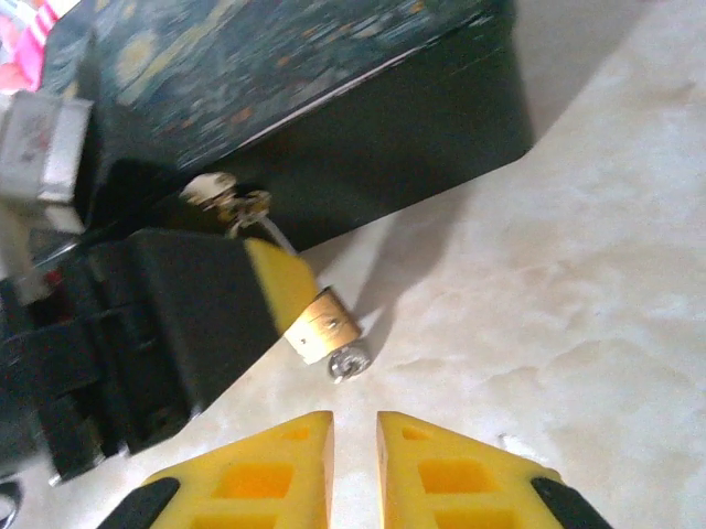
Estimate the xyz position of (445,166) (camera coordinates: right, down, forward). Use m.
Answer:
(0.040, -0.044, 0.187)

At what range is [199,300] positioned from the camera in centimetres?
13.8

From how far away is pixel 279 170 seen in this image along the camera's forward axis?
0.169 m

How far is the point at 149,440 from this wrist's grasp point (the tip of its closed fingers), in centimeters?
7.1

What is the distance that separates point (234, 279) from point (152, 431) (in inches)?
2.06

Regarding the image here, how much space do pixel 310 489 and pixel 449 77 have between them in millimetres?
129

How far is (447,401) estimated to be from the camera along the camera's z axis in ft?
0.585

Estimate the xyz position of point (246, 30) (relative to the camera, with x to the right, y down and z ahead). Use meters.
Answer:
(-0.043, -0.095, 0.171)

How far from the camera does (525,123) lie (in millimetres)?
176

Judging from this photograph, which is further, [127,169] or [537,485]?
[127,169]

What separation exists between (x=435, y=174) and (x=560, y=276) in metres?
0.067

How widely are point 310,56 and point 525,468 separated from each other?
0.457 feet

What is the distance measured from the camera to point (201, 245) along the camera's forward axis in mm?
143

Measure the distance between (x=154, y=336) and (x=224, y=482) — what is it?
0.082 meters

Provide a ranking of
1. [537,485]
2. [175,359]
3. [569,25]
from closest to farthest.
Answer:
[537,485] → [175,359] → [569,25]

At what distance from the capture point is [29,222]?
16.1 centimetres

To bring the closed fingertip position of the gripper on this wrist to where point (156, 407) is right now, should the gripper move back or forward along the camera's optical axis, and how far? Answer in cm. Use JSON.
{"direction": "forward", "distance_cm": 3.8}

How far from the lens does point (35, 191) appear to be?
5.73 inches

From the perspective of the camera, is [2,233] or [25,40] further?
[25,40]

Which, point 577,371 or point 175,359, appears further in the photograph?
point 577,371

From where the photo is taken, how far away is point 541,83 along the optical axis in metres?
0.200

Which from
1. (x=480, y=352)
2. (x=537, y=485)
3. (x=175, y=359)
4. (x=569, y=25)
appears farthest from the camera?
(x=569, y=25)

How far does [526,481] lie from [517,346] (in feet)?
0.380

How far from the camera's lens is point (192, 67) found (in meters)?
0.182

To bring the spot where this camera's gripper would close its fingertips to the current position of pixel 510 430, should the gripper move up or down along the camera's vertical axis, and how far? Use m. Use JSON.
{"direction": "down", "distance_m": 0.026}

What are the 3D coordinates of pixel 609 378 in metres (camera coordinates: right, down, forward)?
(0.092, 0.039, 0.154)

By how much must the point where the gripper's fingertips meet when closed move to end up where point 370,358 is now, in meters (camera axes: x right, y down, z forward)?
(0.007, 0.006, 0.106)
